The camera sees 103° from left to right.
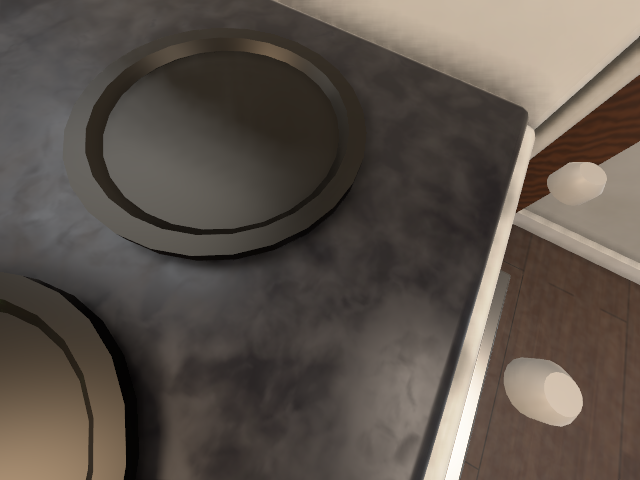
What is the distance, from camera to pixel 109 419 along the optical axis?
7.01 inches

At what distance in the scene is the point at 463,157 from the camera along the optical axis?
0.32m

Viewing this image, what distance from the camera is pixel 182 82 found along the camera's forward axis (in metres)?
0.31

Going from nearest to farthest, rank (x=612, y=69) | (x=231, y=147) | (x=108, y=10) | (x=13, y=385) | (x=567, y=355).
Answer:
(x=13, y=385), (x=231, y=147), (x=612, y=69), (x=108, y=10), (x=567, y=355)

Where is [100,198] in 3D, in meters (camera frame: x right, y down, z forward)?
(-0.205, -0.039, 0.237)

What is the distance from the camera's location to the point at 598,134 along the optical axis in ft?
2.60

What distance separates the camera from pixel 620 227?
3.805ft

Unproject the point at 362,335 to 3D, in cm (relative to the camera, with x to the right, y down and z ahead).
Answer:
(3.8, 8.6, 23.0)

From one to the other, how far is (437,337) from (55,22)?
0.62 metres

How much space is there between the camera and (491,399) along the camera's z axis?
1071 mm

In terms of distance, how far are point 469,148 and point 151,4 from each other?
0.50 meters

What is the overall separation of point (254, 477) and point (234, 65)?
43.0 cm

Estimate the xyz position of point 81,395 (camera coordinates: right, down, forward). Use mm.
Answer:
(-178, 116, 190)

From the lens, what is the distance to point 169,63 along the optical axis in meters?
0.32

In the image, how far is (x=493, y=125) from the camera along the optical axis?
340 millimetres

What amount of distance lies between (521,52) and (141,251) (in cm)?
52.8

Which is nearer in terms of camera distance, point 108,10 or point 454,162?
point 454,162

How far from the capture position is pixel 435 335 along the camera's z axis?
0.23 meters

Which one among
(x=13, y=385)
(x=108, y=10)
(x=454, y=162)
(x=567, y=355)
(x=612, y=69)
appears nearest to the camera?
(x=13, y=385)

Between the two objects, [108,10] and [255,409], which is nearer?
[255,409]

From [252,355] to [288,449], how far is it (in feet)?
0.24

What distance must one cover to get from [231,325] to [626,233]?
176.5cm

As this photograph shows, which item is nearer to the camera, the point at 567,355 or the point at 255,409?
the point at 255,409
